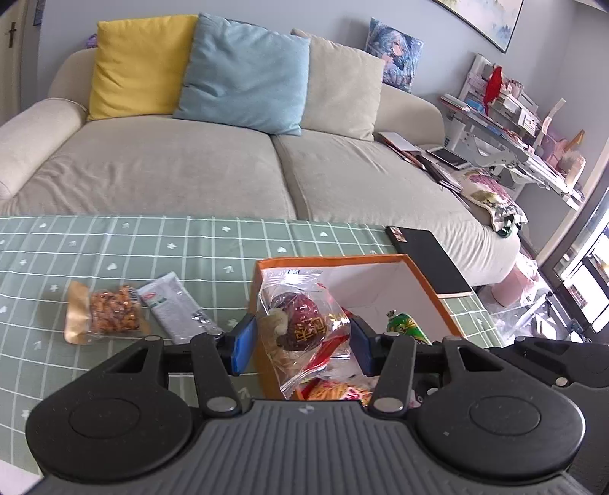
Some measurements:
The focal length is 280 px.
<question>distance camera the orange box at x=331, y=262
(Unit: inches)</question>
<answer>13.3 in</answer>
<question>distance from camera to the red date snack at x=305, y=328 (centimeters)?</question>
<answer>13.4 cm</answer>
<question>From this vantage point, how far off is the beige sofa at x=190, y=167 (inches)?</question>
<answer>23.9 in</answer>
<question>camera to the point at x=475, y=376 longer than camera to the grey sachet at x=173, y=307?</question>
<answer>no</answer>
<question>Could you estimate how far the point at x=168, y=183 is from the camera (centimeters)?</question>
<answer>55.0 cm</answer>
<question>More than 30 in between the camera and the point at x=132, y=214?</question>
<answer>no</answer>
